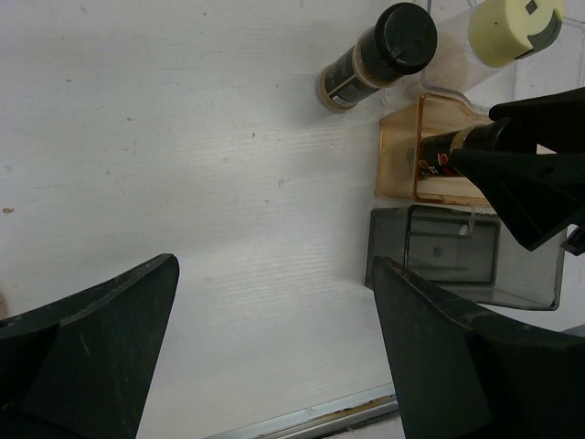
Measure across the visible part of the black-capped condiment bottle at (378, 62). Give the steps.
Physical size ≈ 3.6 cm
Edges: (358, 40), (396, 81)
Size in pixels = √((396 - 358)² + (81 - 40)²) = 56 px
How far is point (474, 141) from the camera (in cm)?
23.7
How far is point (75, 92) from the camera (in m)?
0.257
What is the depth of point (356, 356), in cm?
33.2
